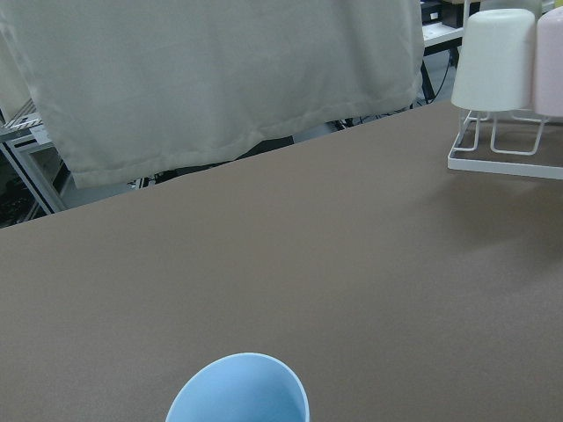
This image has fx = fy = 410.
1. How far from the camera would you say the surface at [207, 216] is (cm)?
I'd say 51cm.
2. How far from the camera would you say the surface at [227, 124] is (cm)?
I'd say 117cm.
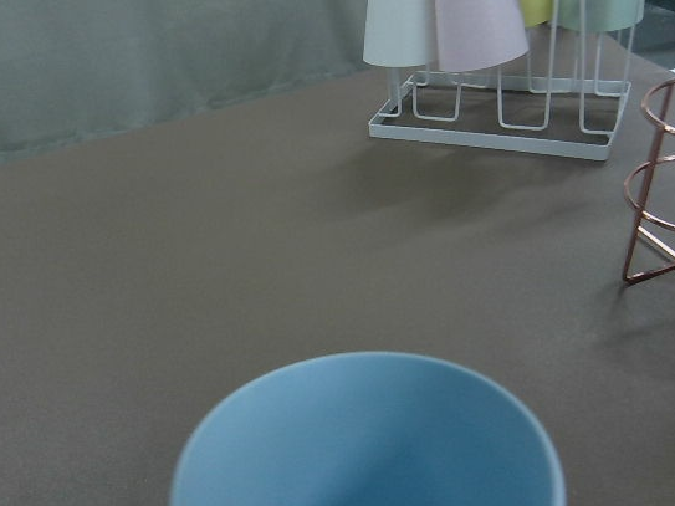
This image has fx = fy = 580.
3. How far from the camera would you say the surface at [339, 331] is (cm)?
I'd say 37cm.
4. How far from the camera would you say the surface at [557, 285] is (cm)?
I'd say 37cm.
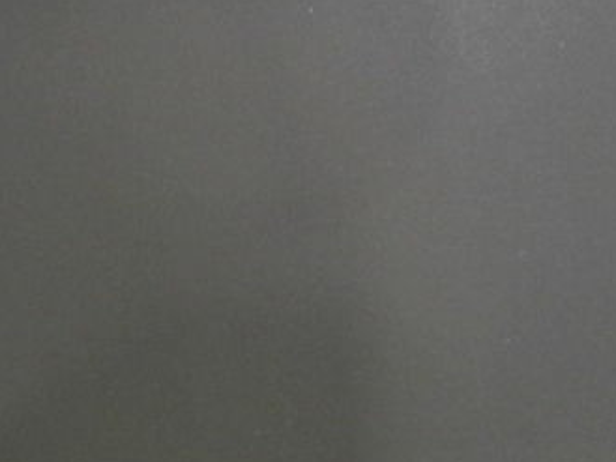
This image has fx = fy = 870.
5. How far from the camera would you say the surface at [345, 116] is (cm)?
I'd say 22cm.
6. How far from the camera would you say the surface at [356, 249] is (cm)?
I'd say 21cm.
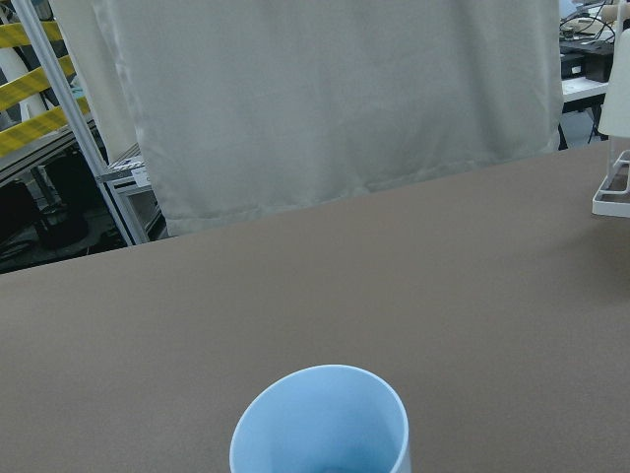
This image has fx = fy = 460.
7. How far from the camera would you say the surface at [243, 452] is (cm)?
I'd say 21cm.
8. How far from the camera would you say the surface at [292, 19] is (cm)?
I'd say 106cm.
